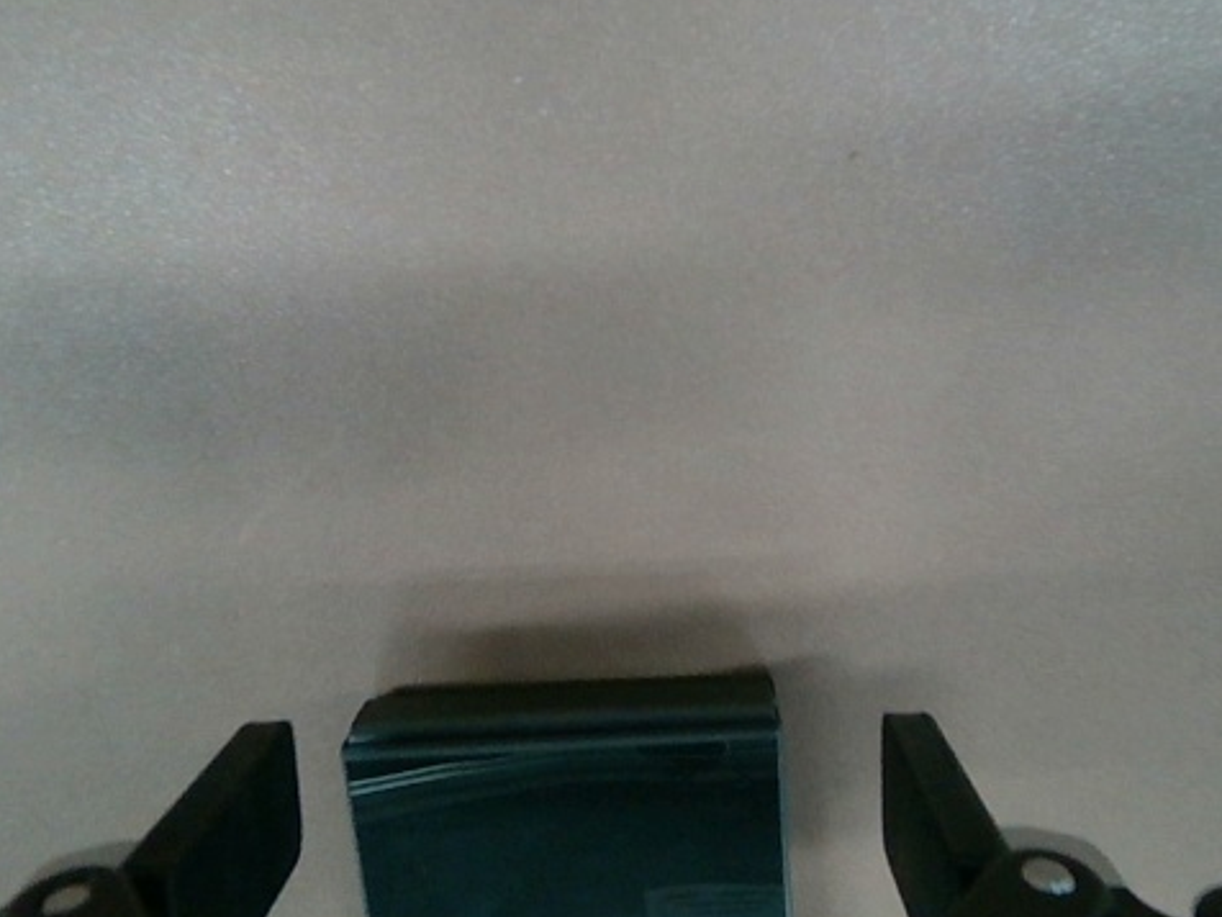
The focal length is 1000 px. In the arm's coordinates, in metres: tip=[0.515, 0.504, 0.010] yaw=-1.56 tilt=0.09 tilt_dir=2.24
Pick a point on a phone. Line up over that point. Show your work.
Phone: pixel (568, 836)
Spot straight below the gripper: (590, 735)
Error right in the picture ≈ -0.002 m
Error up in the picture ≈ -0.012 m
Picture right, in the arm's axes = (cos(yaw), sin(yaw)) = (cos(-1.56), sin(-1.56)) = (0.011, -1.000)
Picture up, in the arm's axes = (-sin(yaw), cos(yaw)) = (1.000, 0.011)
Move = error right × picture right + error up × picture up = -0.002 × (0.011, -1.000) + (-0.012) × (1.000, 0.011) = (-0.012, 0.002) m
Target = tip + move = (0.515, 0.504) + (-0.012, 0.002) = (0.503, 0.506) m
Length of the move = √((-0.012)² + 0.002²) = 0.012 m
Lined up before moving (within 0.02 m)? 0.012 < 0.02, so yes
